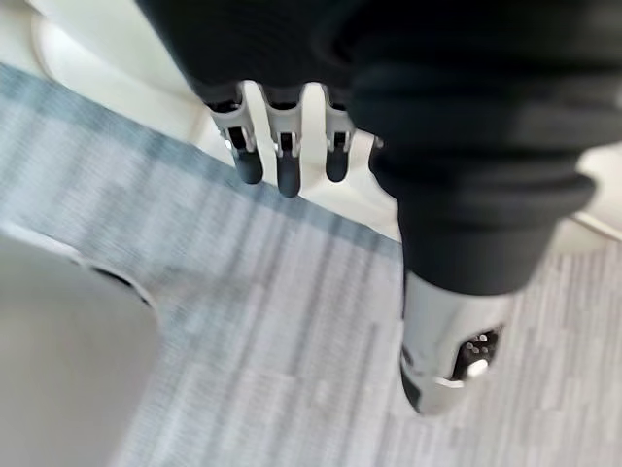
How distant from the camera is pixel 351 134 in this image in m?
0.150

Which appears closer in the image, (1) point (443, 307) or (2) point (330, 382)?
(1) point (443, 307)

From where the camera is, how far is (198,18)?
0.060m

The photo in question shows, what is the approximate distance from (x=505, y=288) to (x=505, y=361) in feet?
4.433

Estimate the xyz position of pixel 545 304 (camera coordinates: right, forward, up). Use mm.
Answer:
(966, 1263, -266)

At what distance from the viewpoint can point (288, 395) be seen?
0.647 meters

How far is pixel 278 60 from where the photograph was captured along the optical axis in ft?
0.217

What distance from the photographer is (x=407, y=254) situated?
7.1 cm

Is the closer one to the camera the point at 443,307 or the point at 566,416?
the point at 443,307

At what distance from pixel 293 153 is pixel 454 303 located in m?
0.124

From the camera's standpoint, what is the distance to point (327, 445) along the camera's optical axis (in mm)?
700

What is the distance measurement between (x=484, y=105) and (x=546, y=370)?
1.691 meters

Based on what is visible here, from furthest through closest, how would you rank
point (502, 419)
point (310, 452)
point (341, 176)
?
1. point (502, 419)
2. point (310, 452)
3. point (341, 176)

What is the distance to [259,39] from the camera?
0.200 ft

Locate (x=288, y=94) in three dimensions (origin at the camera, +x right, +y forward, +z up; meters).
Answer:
(-0.013, 0.122, 0.061)

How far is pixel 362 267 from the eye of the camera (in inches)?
30.24

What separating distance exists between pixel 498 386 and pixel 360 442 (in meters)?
0.674

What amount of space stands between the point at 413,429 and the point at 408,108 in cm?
101.7

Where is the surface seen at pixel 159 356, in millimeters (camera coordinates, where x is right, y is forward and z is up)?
(-277, 510, -198)

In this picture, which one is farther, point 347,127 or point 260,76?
point 347,127

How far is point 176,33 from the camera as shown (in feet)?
0.208

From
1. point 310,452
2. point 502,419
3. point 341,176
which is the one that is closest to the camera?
point 341,176

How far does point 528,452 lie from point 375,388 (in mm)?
1000
